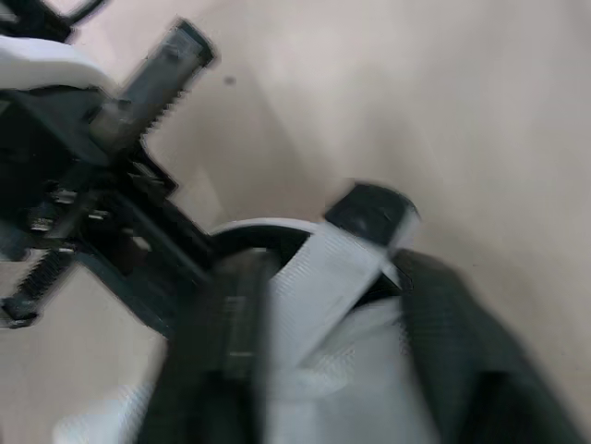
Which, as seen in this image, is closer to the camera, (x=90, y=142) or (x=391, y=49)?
(x=90, y=142)

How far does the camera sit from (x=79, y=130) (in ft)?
0.320

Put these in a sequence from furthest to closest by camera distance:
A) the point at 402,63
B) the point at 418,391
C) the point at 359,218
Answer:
the point at 402,63 > the point at 359,218 > the point at 418,391

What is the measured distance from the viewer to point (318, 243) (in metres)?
0.093

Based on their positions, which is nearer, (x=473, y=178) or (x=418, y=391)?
(x=418, y=391)

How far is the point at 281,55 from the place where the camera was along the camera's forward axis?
15.7cm

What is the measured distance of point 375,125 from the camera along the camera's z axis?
0.448 ft

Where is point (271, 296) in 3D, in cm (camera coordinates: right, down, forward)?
(-0.6, 1.7, 8.4)

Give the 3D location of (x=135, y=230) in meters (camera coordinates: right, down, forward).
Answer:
(-0.050, 0.002, 0.111)

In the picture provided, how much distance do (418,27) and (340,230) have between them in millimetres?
93

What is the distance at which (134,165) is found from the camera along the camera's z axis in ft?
0.385

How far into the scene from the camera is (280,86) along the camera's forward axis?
0.155 meters

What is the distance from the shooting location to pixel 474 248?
4.57 inches

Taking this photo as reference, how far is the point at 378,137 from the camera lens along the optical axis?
0.135 metres

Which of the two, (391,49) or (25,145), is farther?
(391,49)

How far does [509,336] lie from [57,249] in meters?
0.116

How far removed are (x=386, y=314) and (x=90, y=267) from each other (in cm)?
8.7

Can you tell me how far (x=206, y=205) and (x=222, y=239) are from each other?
0.045m

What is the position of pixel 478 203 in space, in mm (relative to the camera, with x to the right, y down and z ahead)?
(60, -7, 118)

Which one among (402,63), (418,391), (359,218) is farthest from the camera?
(402,63)

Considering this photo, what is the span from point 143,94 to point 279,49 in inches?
3.11

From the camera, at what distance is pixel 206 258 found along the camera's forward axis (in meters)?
0.113

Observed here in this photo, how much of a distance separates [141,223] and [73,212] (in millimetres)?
19
